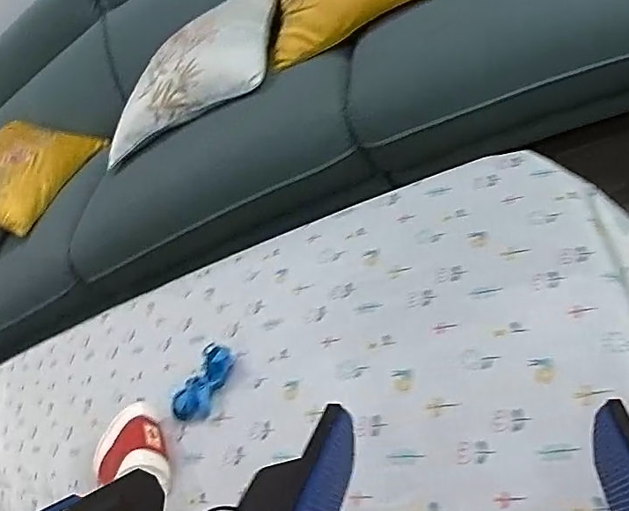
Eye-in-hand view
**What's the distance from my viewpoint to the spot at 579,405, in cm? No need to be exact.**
That's 28 cm.

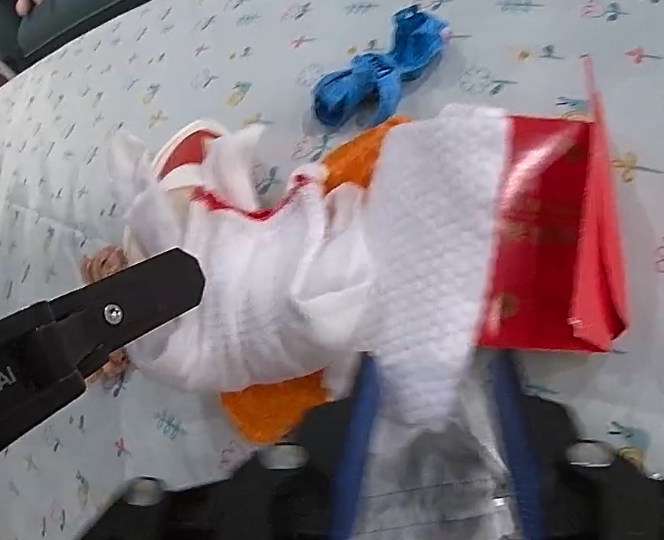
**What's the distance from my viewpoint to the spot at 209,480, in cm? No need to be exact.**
That's 20 cm.

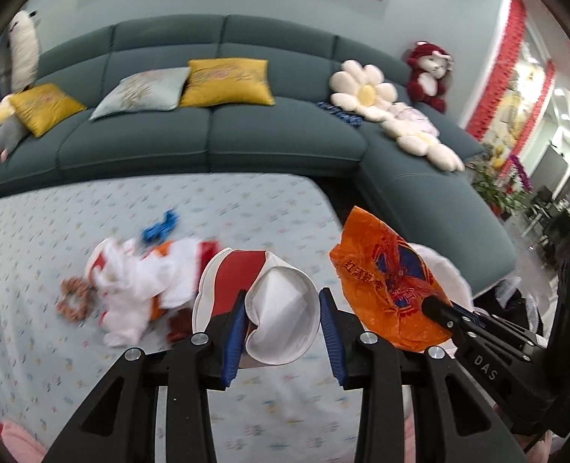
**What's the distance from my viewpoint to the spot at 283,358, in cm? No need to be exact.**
That's 11 cm.

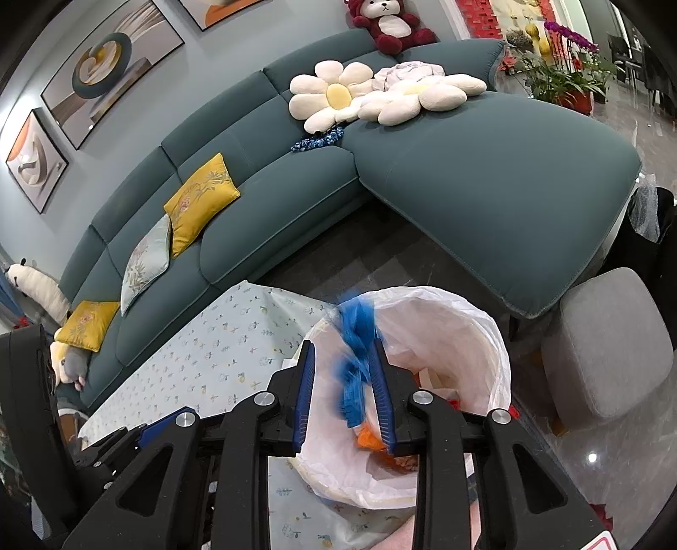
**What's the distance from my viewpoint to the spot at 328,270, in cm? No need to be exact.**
That's 113 cm.

